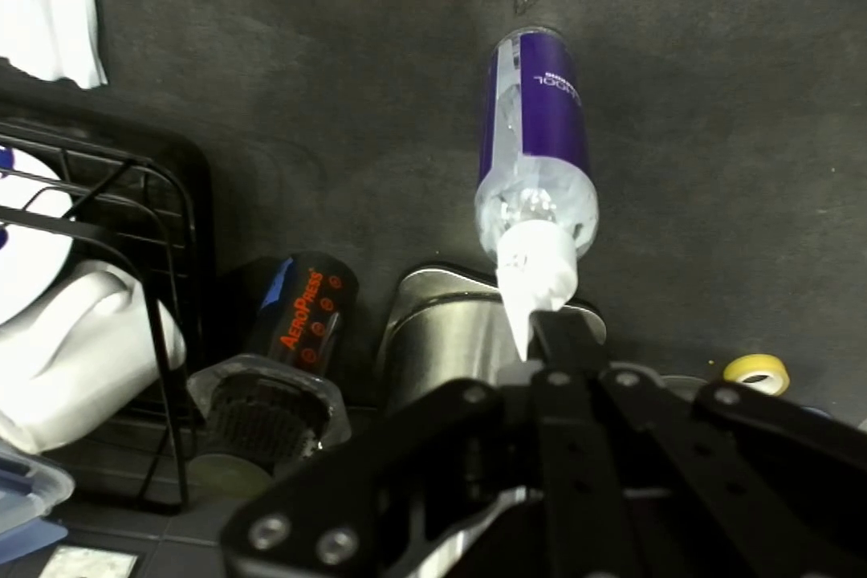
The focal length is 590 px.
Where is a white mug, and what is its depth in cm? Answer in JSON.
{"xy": [73, 353], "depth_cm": 33.8}
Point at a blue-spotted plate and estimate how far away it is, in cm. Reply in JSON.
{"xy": [4, 290], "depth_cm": 33.3}
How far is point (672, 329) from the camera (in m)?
0.455
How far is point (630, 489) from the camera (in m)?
0.099
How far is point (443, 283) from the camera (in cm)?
43.3
